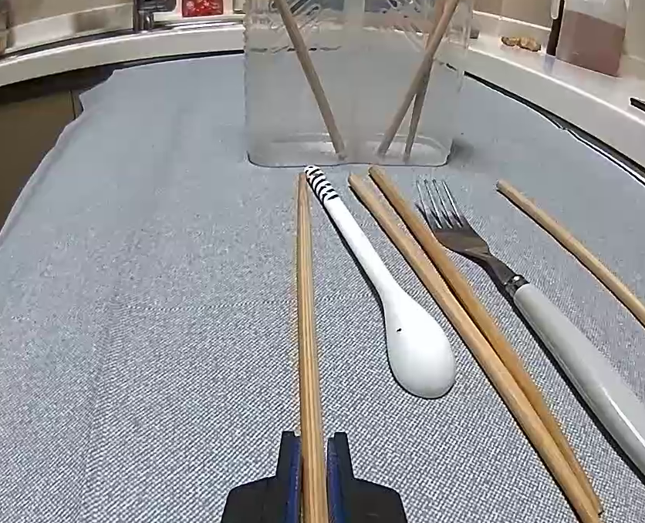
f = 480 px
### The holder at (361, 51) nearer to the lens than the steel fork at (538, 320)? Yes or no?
No

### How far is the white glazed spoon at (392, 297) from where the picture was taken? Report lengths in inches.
Approx. 6.8 in

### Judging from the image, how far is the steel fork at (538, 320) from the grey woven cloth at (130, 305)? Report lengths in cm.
Approx. 16.3 cm

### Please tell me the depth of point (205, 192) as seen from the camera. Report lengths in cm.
Approx. 26.8 cm

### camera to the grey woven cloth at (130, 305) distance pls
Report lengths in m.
Approx. 0.179 m

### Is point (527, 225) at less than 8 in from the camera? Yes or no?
No

